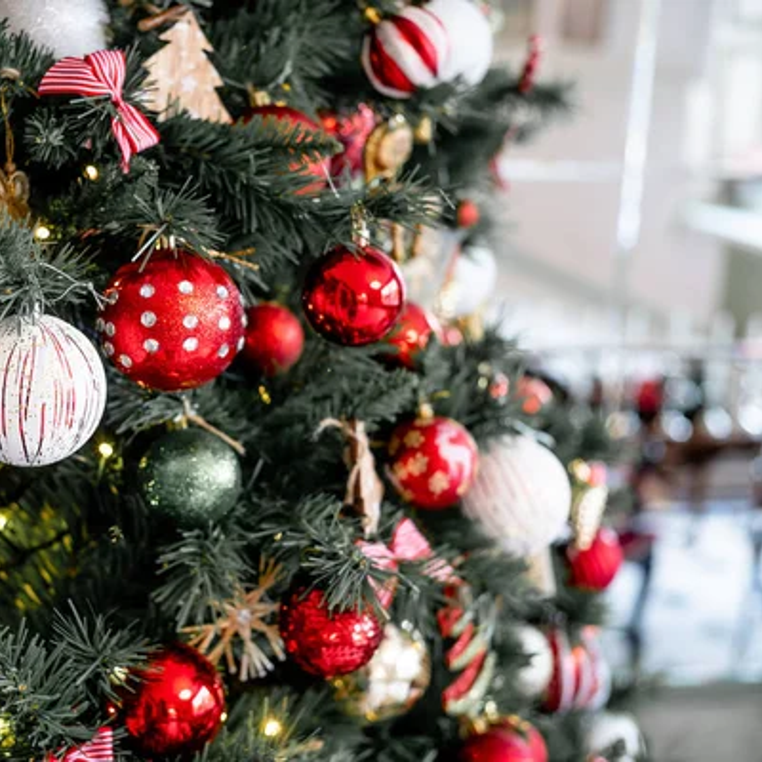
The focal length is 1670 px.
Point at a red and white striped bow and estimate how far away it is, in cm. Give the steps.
Pixel: (103, 84)
Opposite edges: (65, 58), (151, 147)
Size in pixels = √((151 - 65)² + (147 - 58)²) = 124 px
Real size ≈ 6.7 cm
Depth = focal length × real size / size in pixels = 1670 × 6.7 / 124 = 90.2 cm
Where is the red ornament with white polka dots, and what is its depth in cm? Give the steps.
Pixel: (172, 320)
Opposite edges: (100, 330), (244, 313)
Size in pixels = √((244 - 100)² + (330 - 313)²) = 145 px
Real size ≈ 8.1 cm
Depth = focal length × real size / size in pixels = 1670 × 8.1 / 145 = 93.3 cm
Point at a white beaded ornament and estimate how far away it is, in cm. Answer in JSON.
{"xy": [29, 389], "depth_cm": 87.9}
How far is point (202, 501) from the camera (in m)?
1.007
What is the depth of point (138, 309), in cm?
92.1
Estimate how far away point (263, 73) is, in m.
1.098
